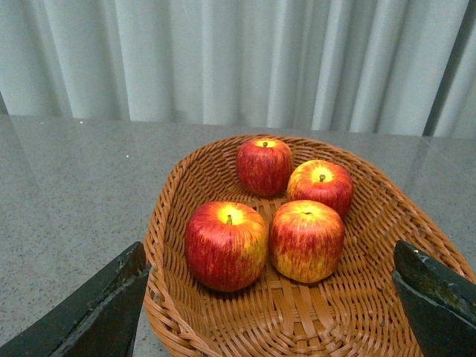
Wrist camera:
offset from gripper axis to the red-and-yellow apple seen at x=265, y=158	2 centimeters right, 8 centimeters down
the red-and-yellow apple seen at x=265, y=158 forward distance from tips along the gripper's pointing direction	23 centimeters
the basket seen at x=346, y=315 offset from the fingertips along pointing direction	7 centimeters
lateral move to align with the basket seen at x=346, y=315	8 centimeters right
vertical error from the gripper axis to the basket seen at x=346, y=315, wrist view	14 centimeters down
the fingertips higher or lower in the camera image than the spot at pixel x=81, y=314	higher
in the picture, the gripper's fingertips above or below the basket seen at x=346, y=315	above
